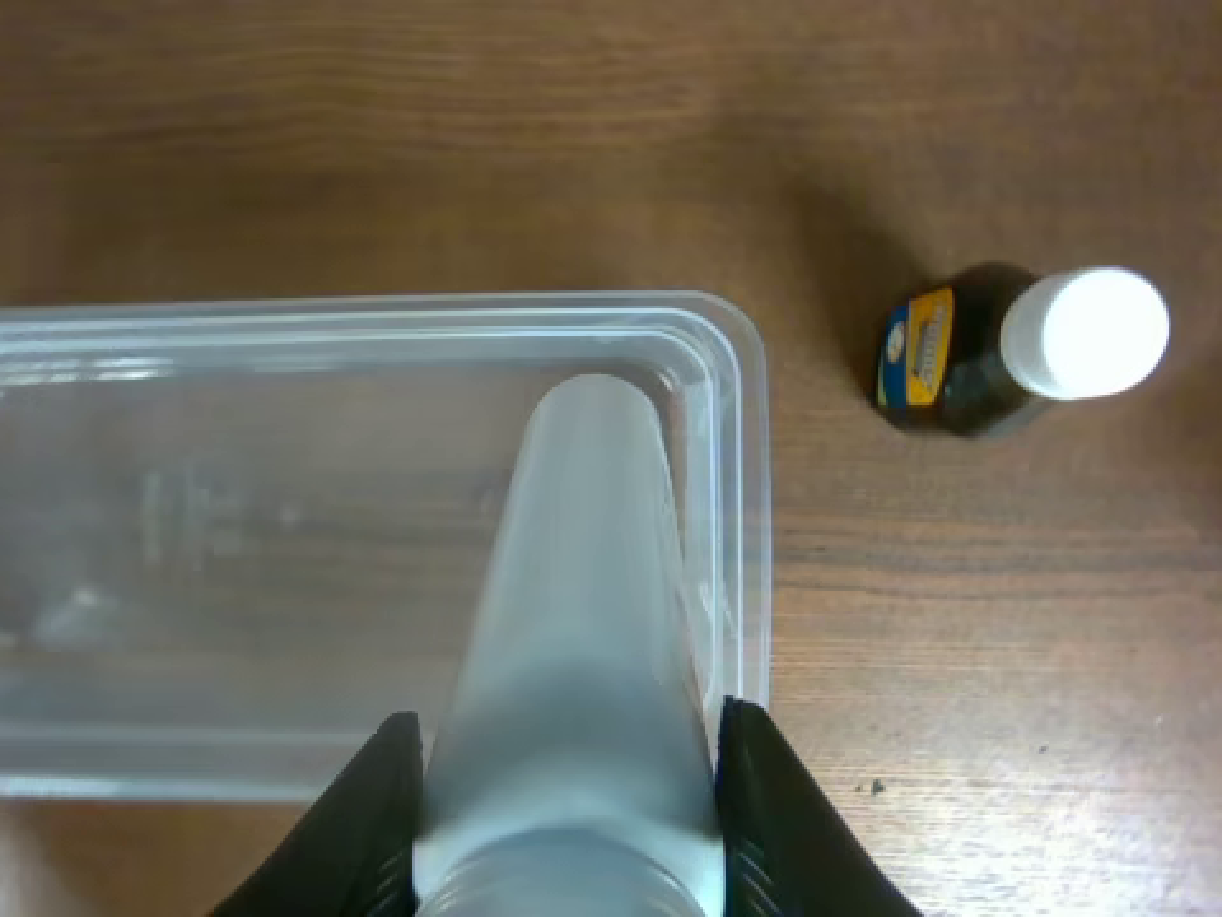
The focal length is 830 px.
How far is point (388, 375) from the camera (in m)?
0.314
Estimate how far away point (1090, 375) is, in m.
0.191
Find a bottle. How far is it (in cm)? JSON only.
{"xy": [1011, 342], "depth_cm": 20.4}
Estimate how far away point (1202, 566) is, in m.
0.297
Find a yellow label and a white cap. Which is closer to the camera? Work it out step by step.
Yellow label: at (933, 306), depth ≈ 25.1 cm
White cap: at (1085, 322), depth ≈ 19.0 cm
Compare the depths: 19.0 < 25.1
Answer: white cap
